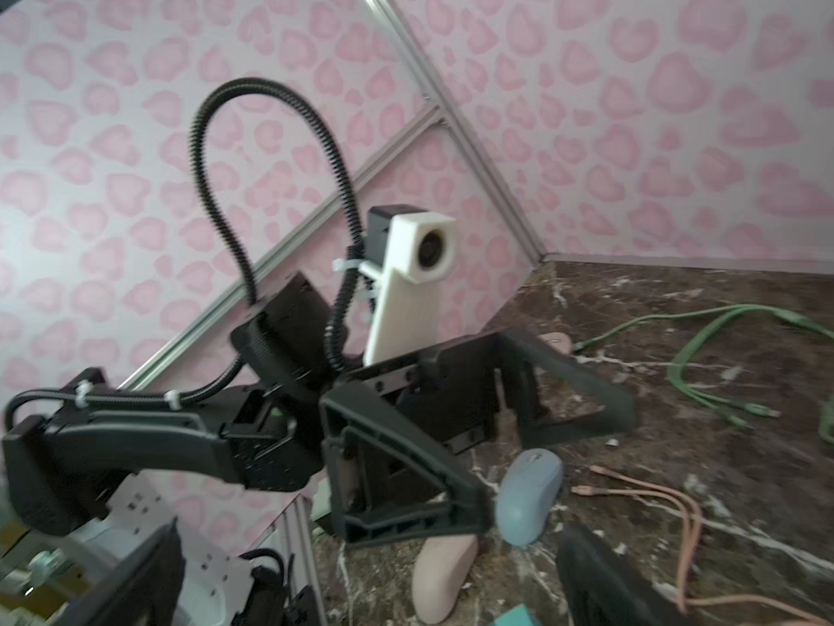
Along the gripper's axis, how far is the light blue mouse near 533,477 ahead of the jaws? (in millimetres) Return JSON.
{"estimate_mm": 250}

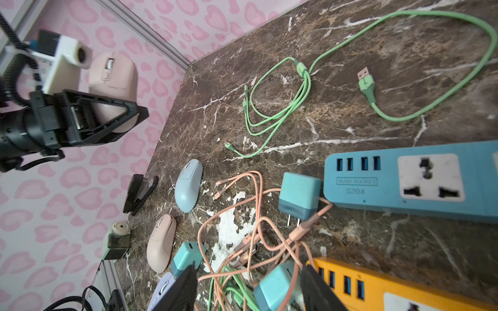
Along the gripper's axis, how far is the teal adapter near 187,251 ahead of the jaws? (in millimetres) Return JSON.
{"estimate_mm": 126}

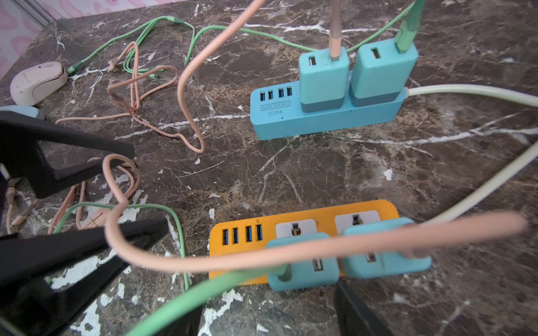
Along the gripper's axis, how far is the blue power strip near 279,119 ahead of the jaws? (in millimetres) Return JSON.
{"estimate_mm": 141}

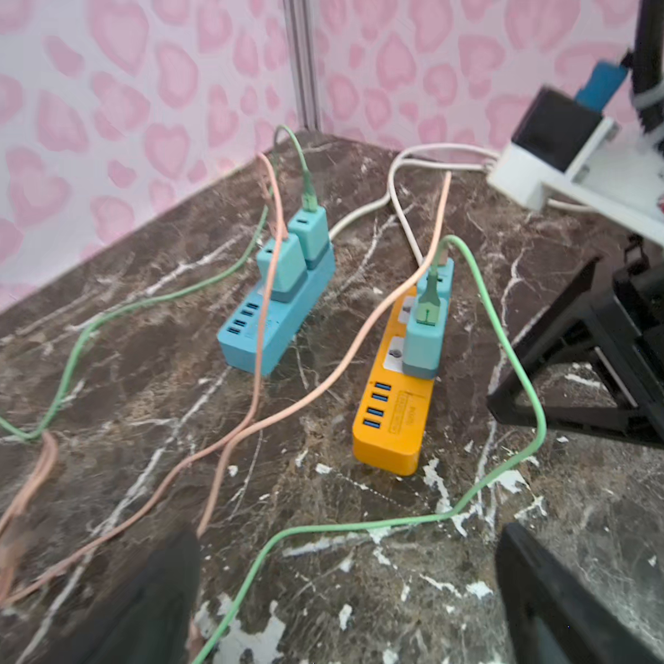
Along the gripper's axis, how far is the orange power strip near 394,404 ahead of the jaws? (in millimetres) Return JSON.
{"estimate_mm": 159}

